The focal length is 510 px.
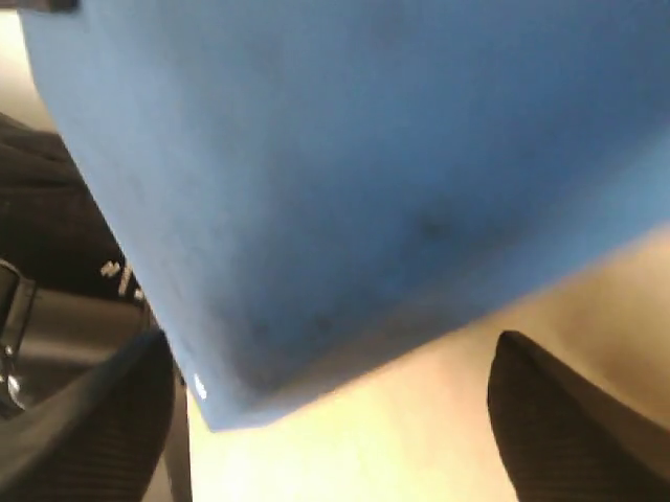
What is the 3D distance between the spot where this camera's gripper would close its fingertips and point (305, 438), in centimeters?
12.4

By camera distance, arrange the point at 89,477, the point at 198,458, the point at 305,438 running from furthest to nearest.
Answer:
the point at 198,458
the point at 305,438
the point at 89,477

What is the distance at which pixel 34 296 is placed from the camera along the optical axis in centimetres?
41.9

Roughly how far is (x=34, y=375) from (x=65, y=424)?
0.399m

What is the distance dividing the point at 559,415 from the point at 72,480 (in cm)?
7.3

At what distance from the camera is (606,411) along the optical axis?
84mm

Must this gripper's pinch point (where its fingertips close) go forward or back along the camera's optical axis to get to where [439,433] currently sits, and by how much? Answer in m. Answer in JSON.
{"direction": "forward", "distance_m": 0.040}

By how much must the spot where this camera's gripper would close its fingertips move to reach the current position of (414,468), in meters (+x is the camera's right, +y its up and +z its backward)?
(0.026, -0.044, -0.046)

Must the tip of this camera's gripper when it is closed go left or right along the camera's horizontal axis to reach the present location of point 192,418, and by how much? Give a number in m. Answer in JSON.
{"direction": "left", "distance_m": 0.101}

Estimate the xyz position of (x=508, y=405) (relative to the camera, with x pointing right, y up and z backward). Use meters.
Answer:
(0.034, -0.034, -0.102)

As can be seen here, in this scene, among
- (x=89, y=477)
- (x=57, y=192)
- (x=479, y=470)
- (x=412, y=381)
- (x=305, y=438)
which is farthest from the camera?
(x=57, y=192)

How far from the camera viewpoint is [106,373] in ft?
0.304

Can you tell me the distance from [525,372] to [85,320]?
1.344 ft

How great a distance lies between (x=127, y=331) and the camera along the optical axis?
44.0 cm

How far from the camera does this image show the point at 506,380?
0.338 ft

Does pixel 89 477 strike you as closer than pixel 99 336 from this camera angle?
Yes

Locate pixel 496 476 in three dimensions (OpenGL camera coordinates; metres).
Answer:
(0.043, -0.066, -0.138)

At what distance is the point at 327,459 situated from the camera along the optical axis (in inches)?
8.27

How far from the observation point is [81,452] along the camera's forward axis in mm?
72

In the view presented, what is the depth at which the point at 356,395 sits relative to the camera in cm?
20.3

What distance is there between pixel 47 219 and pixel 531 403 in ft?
1.705

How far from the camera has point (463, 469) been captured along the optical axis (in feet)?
0.488

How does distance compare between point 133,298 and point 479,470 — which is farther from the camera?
point 133,298

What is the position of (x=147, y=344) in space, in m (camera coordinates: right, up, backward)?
(-0.037, -0.023, -0.103)

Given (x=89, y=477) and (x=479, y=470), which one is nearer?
(x=89, y=477)

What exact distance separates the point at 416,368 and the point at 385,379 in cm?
1.8

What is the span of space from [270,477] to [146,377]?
0.178m
